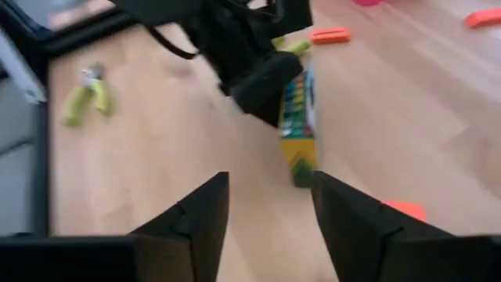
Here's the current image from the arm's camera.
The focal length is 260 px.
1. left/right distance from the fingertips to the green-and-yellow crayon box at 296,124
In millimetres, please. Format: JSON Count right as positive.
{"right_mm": 27}
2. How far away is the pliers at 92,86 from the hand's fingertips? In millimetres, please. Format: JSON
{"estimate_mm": 397}
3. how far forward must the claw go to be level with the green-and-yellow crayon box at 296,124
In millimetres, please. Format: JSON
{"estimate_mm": 98}
